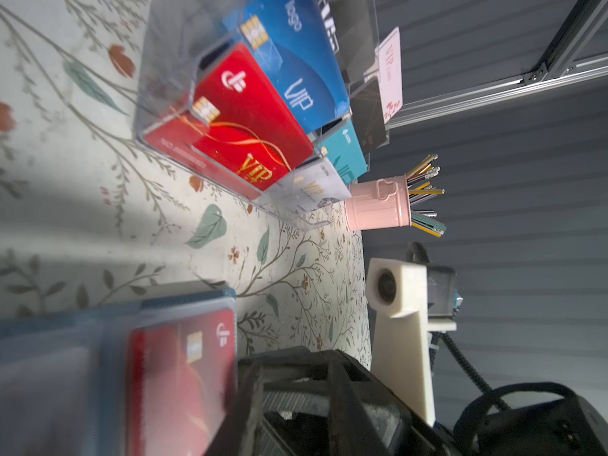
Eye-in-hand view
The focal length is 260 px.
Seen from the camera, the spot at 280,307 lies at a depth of 21.7 centimeters.
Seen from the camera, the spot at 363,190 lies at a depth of 49.3 centimeters.
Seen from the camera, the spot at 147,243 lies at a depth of 10.8 centimeters.
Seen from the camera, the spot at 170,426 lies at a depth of 9.4 centimeters.
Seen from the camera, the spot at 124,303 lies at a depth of 9.5 centimeters.
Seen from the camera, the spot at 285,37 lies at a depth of 11.4 centimeters.
